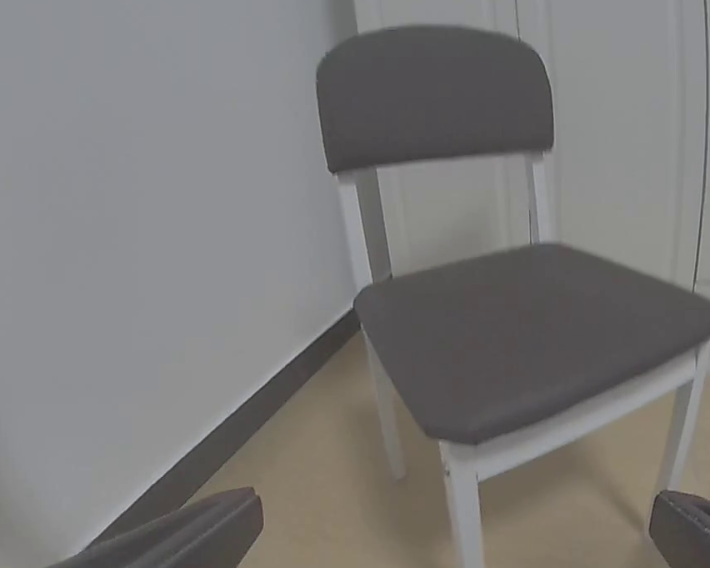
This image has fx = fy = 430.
Camera-to-surface at (450, 440) range? Write numbers in words.
Answer:
thirty-three centimetres
Quick one: depth of the surface at (342, 387)? Write numbers in words.
Answer:
one hundred eighteen centimetres
Say the depth of the surface at (686, 373). Write numbers in words.
Answer:
forty-one centimetres
Is the surface at (315, 315) farther from the camera than the surface at (103, 52), or is it the other way around?
Answer:
the surface at (315, 315)
Where along the depth axis is the surface at (704, 138), counting from the camera? Write numbers in words.
Answer:
sixty-eight centimetres
Compute the depth of the surface at (489, 562) in camera coordinates. Write numbers in words.
Answer:
sixty-one centimetres
In the actual world, the surface at (315, 315) is how far from the surface at (450, 440)? Write numbers in words.
Answer:
ninety-six centimetres
